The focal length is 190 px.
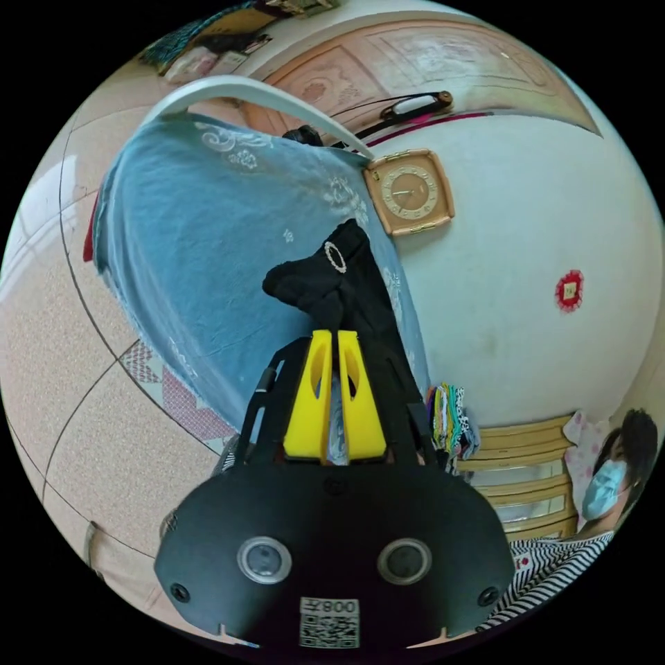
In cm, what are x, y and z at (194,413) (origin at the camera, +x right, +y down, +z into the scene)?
(-70.6, 37.4, 78.1)

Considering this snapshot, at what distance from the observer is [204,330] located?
0.862 ft

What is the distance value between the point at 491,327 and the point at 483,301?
247mm

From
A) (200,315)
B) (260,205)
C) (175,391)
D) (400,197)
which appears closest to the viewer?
(200,315)

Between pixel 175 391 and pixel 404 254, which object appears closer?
pixel 175 391

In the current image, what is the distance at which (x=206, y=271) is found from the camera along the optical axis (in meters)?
0.255

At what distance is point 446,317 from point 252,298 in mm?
1527

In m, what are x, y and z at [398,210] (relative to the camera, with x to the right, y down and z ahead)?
(0.393, -0.794, 1.025)

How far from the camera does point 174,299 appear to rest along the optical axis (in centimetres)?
23.3

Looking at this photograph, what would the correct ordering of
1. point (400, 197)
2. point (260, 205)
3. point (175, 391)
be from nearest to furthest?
point (260, 205) → point (175, 391) → point (400, 197)

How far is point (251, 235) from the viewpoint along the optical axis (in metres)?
0.318

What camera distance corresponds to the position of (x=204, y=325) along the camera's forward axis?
0.861 feet

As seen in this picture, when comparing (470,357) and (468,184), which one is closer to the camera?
(468,184)

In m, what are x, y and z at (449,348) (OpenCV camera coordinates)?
(1.030, 0.094, 1.582)

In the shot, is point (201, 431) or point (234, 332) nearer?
point (234, 332)

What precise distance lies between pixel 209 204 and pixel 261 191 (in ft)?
0.463

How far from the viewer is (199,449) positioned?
2.511ft

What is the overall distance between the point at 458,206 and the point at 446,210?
0.354ft

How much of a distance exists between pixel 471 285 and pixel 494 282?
18.4 centimetres

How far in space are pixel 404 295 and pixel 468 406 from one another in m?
1.694

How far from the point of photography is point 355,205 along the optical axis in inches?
30.06

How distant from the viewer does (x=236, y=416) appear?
0.301 meters

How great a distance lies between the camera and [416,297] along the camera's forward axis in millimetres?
1445
